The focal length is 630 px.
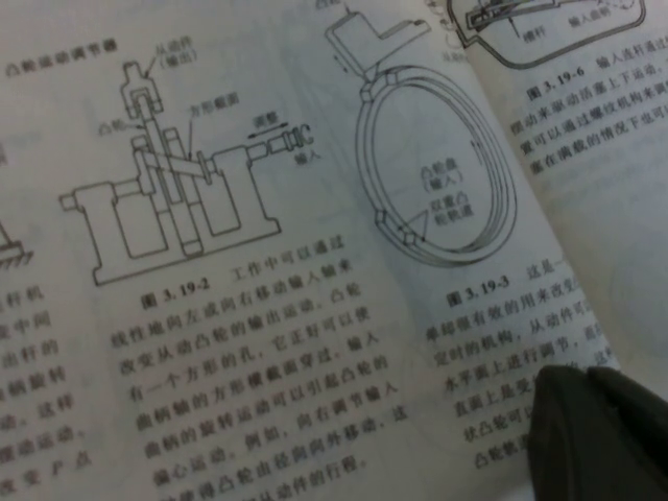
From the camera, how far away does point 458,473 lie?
0.116 metres

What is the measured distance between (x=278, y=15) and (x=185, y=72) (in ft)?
0.077

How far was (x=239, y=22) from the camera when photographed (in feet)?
0.435

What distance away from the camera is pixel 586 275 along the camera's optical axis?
0.130 m

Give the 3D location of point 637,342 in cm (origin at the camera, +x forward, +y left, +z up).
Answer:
(12.8, -6.2, -1.7)

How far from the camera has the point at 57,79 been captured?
0.126 metres

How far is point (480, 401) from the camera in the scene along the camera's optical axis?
0.393 feet

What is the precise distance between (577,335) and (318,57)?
0.253ft

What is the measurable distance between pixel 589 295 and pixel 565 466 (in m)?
0.049

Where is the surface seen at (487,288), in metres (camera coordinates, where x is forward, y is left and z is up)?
(0.125, -0.031, -0.006)

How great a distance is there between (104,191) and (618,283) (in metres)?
0.104

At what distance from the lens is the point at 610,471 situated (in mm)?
78

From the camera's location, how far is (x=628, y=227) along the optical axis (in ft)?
0.433

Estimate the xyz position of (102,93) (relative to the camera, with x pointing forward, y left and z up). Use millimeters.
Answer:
(126, 45, 33)

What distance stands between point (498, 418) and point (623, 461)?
4.0 centimetres

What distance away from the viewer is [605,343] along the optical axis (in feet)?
0.415

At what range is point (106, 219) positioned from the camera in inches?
4.71
